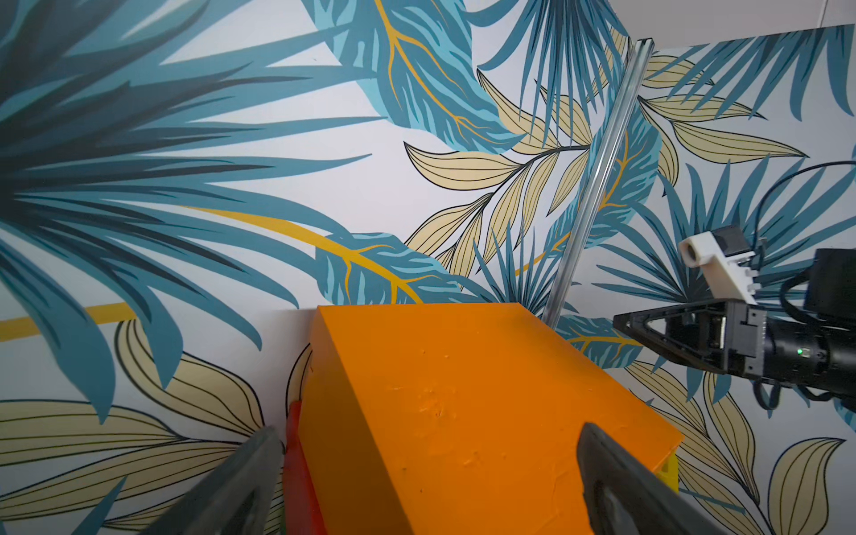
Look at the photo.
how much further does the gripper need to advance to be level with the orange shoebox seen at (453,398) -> 118 mm
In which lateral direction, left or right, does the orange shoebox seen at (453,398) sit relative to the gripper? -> Right
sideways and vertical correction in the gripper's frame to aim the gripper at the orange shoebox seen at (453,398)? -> Right: 22 mm, then down: 121 mm
